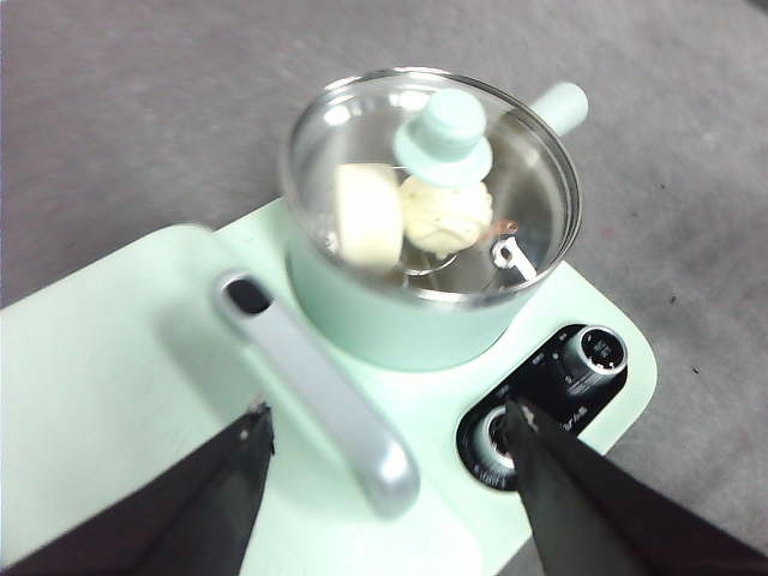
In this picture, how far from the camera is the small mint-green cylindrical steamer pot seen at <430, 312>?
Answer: Approximately 25.9 centimeters.
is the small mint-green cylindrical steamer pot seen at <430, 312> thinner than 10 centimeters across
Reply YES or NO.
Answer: NO.
